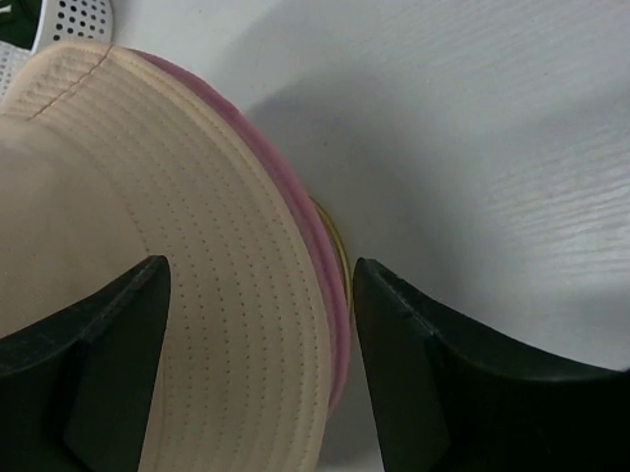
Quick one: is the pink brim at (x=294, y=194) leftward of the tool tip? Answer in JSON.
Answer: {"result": false}
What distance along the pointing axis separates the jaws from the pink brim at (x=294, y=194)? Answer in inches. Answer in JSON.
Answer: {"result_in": 2.1}
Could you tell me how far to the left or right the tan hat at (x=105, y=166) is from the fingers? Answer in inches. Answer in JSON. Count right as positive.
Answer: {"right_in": -2.3}
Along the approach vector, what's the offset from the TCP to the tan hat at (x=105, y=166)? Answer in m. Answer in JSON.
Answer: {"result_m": 0.053}
